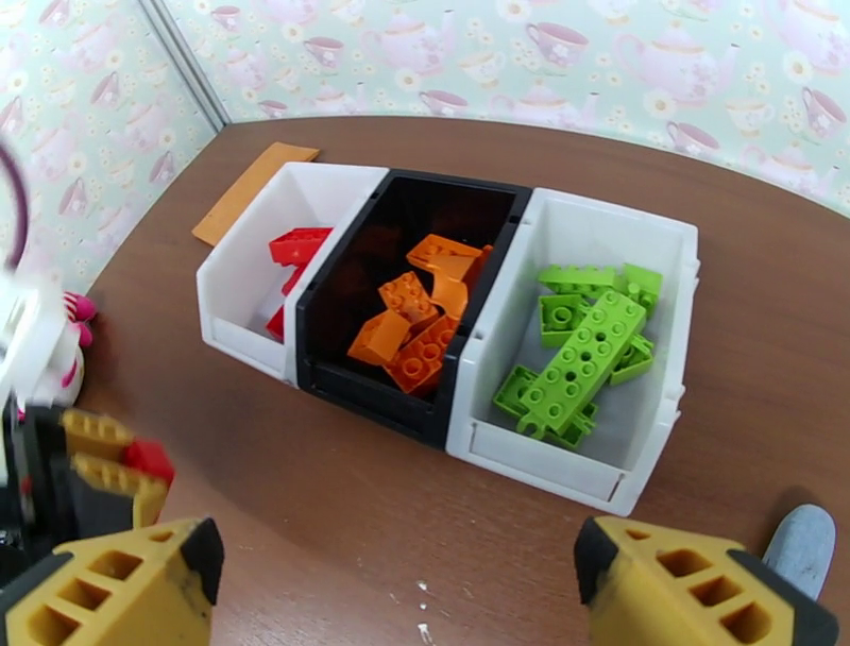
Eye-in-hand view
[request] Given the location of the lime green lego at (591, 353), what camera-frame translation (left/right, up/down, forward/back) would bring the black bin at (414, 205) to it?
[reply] Right by 10.7 centimeters, down by 11.5 centimeters and back by 9.8 centimeters
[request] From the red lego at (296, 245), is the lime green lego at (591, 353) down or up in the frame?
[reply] Down
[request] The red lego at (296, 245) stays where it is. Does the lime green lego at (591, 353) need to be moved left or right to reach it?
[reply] Left
